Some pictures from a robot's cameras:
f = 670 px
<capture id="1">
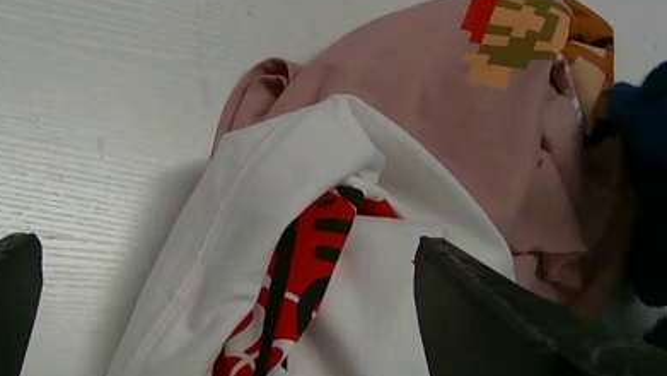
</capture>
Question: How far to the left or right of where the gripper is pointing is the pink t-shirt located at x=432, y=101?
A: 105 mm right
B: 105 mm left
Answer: A

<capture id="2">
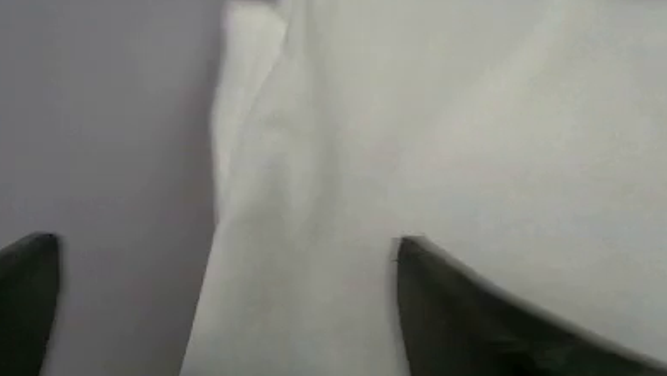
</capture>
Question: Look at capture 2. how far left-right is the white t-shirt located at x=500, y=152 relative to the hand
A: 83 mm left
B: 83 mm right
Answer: B

